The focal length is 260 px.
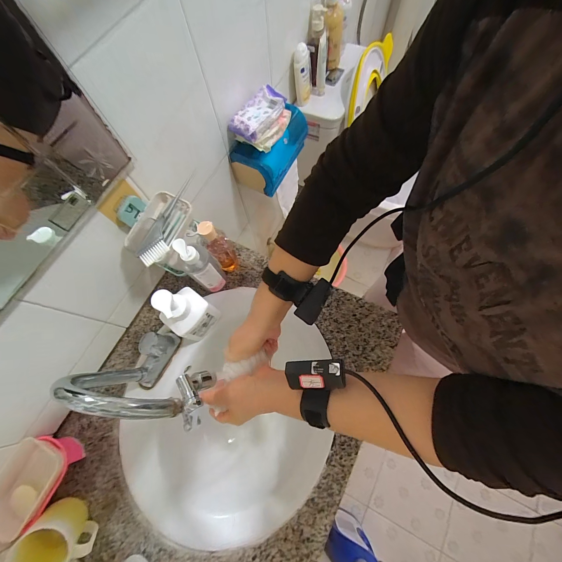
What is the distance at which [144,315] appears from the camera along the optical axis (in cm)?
63.5

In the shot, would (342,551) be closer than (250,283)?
No

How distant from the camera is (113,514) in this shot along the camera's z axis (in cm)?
50.6

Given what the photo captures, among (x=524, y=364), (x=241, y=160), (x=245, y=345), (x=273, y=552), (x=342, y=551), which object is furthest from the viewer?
(x=342, y=551)

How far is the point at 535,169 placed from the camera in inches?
6.78

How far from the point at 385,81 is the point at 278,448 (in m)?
0.66

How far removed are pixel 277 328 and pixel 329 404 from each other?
0.465 ft

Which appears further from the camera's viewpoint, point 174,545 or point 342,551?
point 342,551

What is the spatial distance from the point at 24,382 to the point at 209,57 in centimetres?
83.3

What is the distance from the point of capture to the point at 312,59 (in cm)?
82.2

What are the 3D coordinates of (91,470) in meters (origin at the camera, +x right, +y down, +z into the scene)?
(-0.386, 0.386, 0.532)

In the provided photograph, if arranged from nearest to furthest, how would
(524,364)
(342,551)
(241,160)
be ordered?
(524,364)
(241,160)
(342,551)

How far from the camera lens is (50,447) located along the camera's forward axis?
50.0cm

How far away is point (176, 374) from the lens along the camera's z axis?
58.1cm

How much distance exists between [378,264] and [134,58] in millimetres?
1319

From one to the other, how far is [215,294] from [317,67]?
2.592 feet

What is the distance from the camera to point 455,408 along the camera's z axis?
0.26 m

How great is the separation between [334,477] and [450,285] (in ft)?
1.47

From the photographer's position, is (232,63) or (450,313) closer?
(450,313)

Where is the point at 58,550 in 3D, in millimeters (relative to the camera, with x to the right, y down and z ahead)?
(-385, 468, 453)

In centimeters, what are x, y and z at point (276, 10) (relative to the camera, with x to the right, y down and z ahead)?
(-1.2, -69.4, 67.0)

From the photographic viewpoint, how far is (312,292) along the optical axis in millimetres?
388

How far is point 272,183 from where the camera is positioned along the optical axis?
0.76 m
